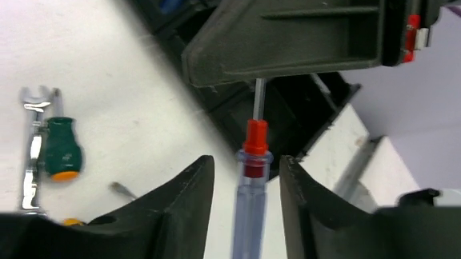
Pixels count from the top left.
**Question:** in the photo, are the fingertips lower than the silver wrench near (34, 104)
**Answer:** Yes.

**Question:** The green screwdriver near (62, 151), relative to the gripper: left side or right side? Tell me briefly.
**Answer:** Left, I think.

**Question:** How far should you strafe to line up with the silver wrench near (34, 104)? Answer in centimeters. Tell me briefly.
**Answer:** 21.1 cm to the left.

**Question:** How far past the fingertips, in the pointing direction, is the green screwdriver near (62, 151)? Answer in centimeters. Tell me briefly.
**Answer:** 7.7 cm in the pointing direction.

